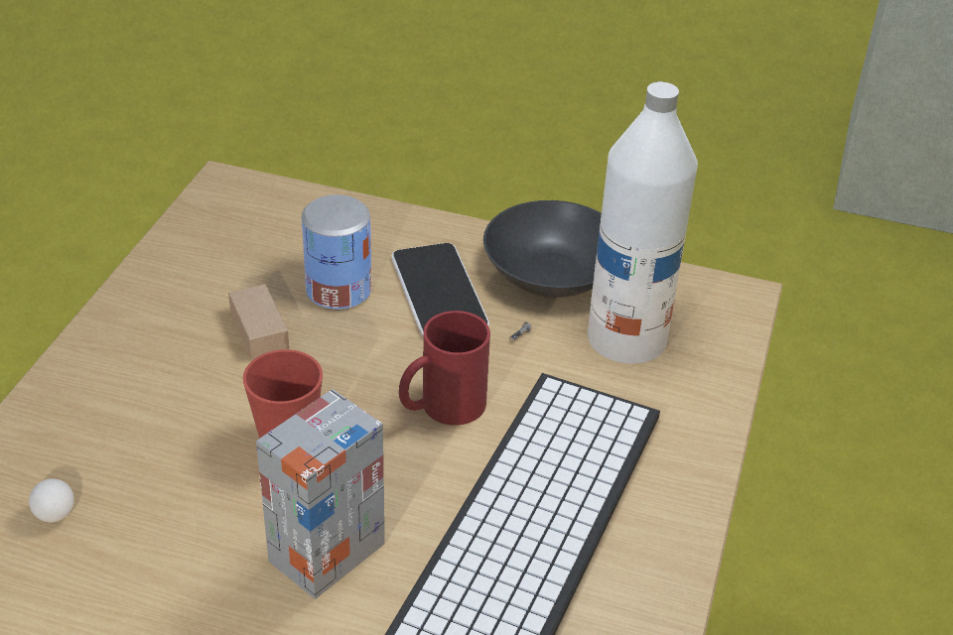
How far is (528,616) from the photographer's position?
1142mm

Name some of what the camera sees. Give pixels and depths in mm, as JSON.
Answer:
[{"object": "keyboard", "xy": [531, 517], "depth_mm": 1232}, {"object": "cup", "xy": [281, 384], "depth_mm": 1302}]

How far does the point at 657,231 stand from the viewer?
1307 mm

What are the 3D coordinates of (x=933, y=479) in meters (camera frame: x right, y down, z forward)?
(0.875, 0.311, 2.532)

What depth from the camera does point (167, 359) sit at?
1400 mm

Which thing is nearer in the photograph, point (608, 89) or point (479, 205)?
point (479, 205)

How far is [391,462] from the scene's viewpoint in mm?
1298

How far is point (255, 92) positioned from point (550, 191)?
2.874 ft

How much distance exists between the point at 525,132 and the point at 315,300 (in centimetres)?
202.7

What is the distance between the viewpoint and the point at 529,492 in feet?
4.106

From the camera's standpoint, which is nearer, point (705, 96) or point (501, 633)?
point (501, 633)

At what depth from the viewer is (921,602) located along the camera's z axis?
2.307m

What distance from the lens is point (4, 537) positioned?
1.210 metres

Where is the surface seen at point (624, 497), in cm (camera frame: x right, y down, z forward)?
(14.3, 17.4, 127.4)

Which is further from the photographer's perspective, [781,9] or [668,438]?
[781,9]

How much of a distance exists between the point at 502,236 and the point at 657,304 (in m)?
0.245

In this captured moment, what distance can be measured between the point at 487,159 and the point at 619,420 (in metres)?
2.052

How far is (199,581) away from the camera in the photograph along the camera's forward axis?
1179 millimetres
